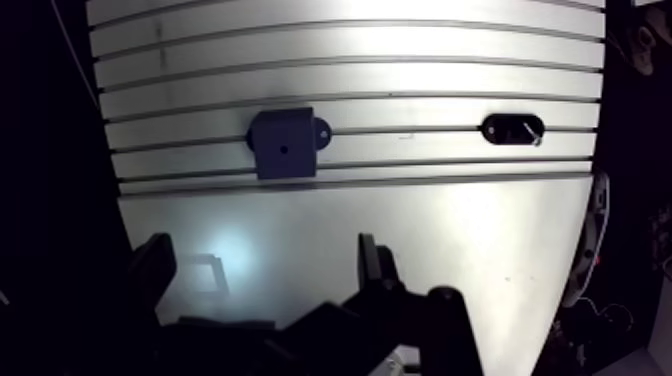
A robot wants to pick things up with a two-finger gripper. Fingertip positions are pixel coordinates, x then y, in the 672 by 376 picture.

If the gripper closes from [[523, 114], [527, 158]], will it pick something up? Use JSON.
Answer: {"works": true}

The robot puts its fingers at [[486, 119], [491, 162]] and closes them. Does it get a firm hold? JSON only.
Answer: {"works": false, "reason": "slips"}

